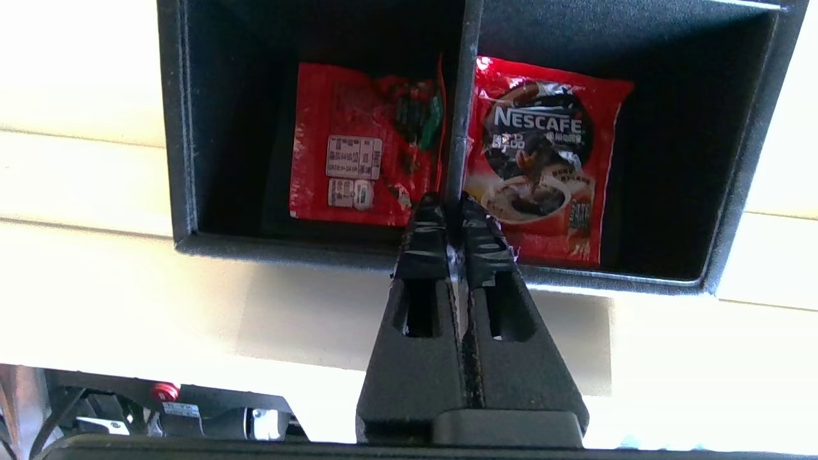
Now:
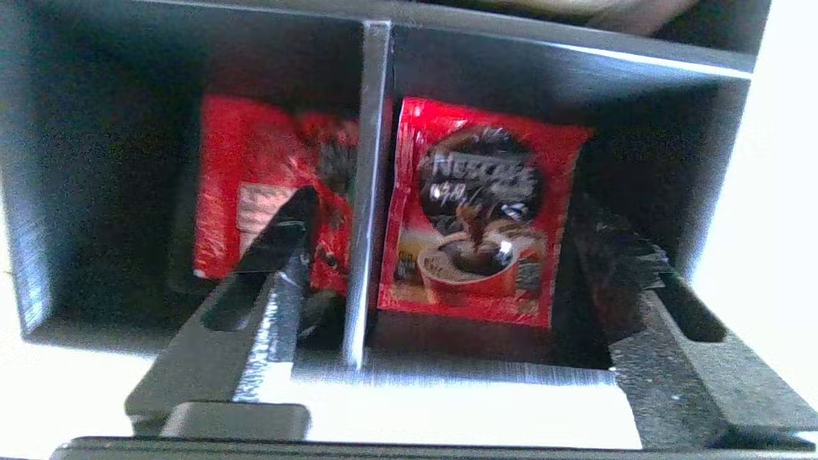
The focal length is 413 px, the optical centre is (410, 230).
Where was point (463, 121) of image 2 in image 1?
[520, 78]
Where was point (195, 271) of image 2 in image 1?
[290, 212]
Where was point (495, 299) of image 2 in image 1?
[550, 237]
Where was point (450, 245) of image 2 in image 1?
[509, 188]
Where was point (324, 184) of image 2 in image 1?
[400, 134]
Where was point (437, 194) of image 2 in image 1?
[498, 143]
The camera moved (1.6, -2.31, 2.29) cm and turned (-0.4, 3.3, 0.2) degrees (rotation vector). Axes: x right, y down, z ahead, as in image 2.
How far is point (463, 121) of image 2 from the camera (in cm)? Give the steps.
Same point in image 1: (520, 78)
Lens distortion: small
Corrected for the turn = (520, 78) rotated by (0.4, -3.3, -0.2) degrees = (495, 76)
Shift in y = 76 - 121 = -45 px
Pixels from centre = 76 - 230 = -154 px
Depth = (focal length · move down - pixels from centre · move ahead) / shift = (413 · (-2.31) - (-154) · 2.29) / (-45) = (-954.03 - (-352.66)) / (-45) = -601.37 / (-45) = 13.4 cm
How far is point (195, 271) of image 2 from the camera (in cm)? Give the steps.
Same point in image 1: (290, 212)
Lens distortion: small
Corrected for the turn = (290, 212) rotated by (0.4, -3.3, -0.2) degrees = (264, 209)
Shift in x = 264 - 195 = 69 px
Pixels from centre = 264 - 410 = -146 px
Depth = (focal length · move right - pixels from centre · move ahead) / shift = (413 · 1.6 - (-146) · 2.29) / 69 = (660.8 - (-334.34)) / 69 = 995.14 / 69 = 14.4 cm
